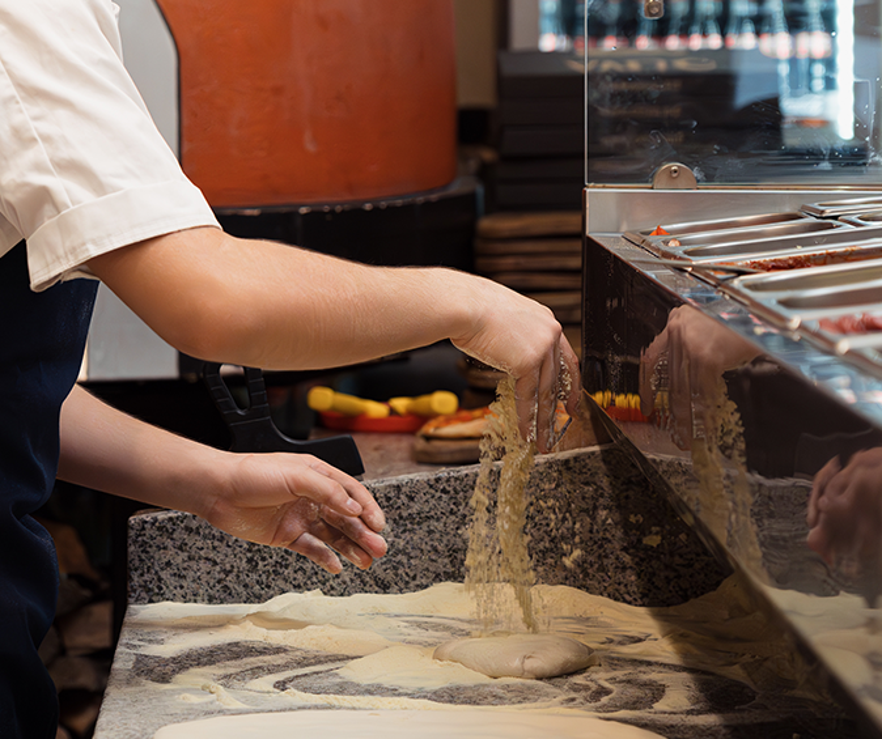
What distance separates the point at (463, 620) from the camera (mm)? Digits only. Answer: 1155
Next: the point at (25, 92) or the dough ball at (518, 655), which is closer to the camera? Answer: point at (25, 92)
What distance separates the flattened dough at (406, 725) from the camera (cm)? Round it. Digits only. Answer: 95
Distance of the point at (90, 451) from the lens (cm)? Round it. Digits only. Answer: 108
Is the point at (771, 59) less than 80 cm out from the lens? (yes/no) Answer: no
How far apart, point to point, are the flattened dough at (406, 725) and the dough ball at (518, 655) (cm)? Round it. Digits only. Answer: 13
